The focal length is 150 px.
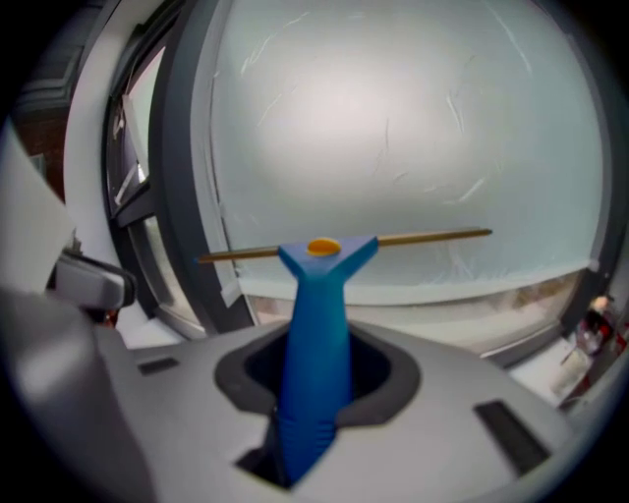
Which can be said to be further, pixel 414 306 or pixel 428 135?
pixel 414 306

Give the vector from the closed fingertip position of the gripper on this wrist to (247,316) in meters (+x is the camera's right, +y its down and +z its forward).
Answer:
(-0.208, 0.155, 0.290)

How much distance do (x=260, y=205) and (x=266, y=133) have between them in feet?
0.461

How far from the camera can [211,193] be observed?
275 millimetres

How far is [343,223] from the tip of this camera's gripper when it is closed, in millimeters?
186

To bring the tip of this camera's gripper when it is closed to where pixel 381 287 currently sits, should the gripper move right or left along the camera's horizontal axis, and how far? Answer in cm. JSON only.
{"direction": "right", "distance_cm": 13.8}

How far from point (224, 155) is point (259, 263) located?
0.840ft

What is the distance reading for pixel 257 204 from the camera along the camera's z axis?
27.9 cm

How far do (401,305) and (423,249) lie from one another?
14.0 centimetres

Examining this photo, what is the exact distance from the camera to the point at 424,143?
0.581 ft

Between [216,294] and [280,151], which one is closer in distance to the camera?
[280,151]

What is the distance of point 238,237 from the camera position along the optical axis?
319mm

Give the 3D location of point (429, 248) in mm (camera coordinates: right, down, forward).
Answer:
(206, 0, 235)

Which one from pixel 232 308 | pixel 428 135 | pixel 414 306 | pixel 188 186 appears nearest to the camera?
pixel 428 135

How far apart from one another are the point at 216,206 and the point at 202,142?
0.481 feet

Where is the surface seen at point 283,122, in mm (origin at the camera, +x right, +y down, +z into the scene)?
(-62, -224, 211)

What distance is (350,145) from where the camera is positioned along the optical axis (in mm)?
207

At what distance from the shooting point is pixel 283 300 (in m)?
0.394

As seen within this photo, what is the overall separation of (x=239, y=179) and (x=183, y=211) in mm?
128

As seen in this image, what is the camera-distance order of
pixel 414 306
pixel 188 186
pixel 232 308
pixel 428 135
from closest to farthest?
pixel 428 135
pixel 188 186
pixel 414 306
pixel 232 308

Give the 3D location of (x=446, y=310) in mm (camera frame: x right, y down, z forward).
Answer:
(313, 154, 277)

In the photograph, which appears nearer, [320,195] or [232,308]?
[320,195]

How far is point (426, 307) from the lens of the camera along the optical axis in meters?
0.288

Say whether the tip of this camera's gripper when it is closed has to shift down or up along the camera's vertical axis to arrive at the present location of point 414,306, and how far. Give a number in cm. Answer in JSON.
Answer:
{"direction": "down", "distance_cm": 8.0}

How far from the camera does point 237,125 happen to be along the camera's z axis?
226 millimetres

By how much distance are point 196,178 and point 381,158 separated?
0.350 m

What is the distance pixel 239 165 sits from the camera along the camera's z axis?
257 millimetres
